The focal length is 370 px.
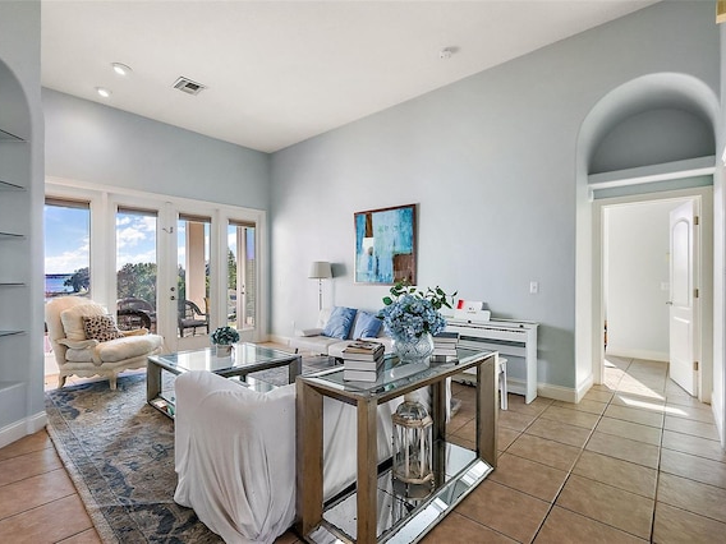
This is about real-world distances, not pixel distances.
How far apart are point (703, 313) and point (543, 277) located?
1.47m

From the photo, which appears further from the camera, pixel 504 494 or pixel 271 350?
pixel 271 350

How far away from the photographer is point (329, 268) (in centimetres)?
540

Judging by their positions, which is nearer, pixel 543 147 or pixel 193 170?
pixel 543 147

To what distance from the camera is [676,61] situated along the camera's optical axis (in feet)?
9.79

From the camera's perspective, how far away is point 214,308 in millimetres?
5877

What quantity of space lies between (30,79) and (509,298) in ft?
14.8

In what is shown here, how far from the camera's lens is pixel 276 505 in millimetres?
1672

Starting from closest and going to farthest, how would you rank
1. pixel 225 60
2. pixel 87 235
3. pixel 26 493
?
pixel 26 493 < pixel 225 60 < pixel 87 235

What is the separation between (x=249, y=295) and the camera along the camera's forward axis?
250 inches

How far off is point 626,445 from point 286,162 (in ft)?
18.7

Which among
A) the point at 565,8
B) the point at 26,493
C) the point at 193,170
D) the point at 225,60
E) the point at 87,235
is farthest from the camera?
the point at 193,170

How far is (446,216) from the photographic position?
4296 millimetres

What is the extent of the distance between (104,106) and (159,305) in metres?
2.67

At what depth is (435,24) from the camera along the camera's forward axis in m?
3.22

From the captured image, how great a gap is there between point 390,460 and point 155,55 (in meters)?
4.17

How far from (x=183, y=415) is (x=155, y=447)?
34.6 inches

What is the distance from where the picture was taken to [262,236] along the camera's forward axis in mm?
6481

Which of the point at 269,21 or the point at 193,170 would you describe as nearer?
the point at 269,21

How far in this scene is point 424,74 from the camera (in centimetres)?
403

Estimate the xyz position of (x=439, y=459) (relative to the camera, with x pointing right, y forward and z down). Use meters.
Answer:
(0.48, 2.35, 1.18)

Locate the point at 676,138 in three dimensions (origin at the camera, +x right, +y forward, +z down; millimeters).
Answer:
(2905, 3457, -1239)

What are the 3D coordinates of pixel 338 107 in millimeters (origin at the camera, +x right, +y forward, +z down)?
(-330, 4847, -2157)
